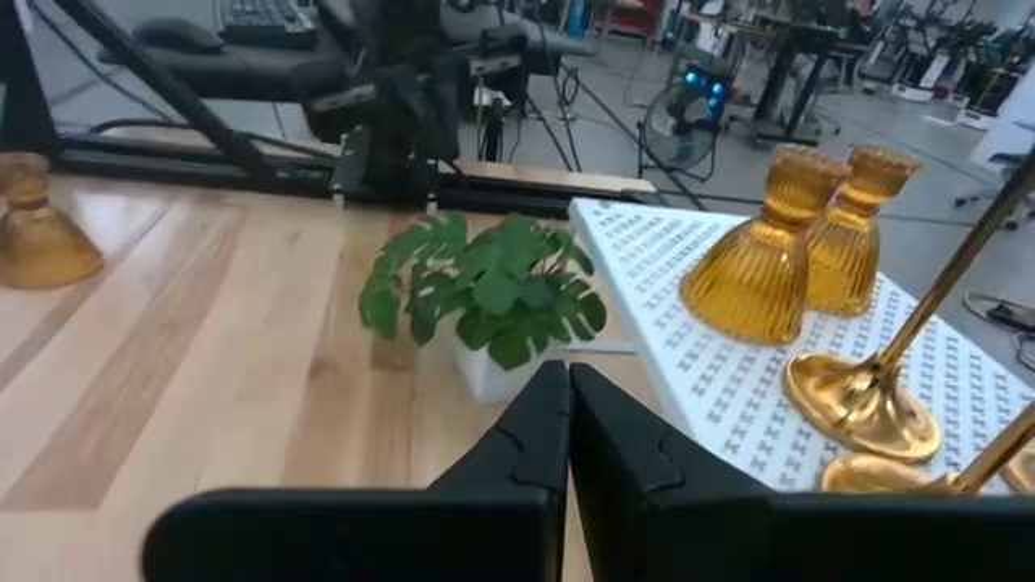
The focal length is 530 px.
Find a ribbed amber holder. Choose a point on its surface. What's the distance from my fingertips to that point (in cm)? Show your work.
Where the fingertips would meet: at (569, 385), depth: about 10.9 cm
Ribbed amber holder: at (741, 290), depth: about 27.6 cm
Ahead = object depth - fingertip depth = 27.6 - 10.9 = 16.7 cm
Right of the fingertips: about 10.6 cm
Down from the fingertips: about -2.1 cm
Distance = sqrt(ahead^2 + right^2 + down^2) = sqrt(16.7^2 + 10.6^2 + (-2.1)^2) = 19.9 cm
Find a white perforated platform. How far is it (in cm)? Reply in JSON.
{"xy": [717, 374], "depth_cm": 24.7}
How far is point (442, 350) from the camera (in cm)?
43.4
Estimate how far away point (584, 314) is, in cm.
33.5
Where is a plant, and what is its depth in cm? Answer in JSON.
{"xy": [494, 277], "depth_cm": 31.2}
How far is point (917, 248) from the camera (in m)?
3.039
